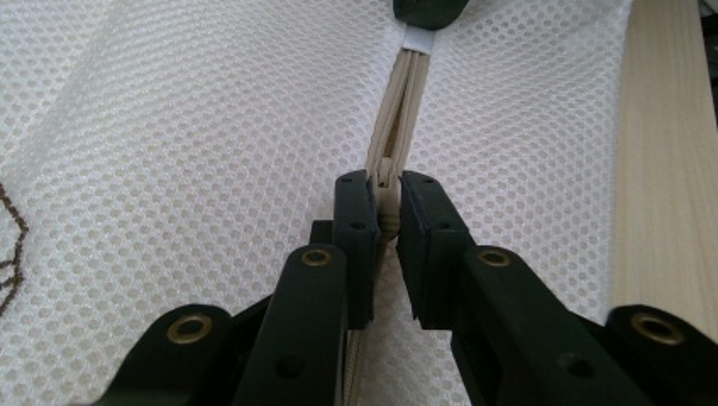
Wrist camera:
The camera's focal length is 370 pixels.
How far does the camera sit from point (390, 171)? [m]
0.118 meters.
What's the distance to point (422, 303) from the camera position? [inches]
3.1 inches.
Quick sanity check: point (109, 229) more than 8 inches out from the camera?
Nope.
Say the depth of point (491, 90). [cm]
14.5 centimeters.
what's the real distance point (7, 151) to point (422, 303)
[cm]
13.9 centimeters.
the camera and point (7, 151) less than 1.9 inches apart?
Nope.
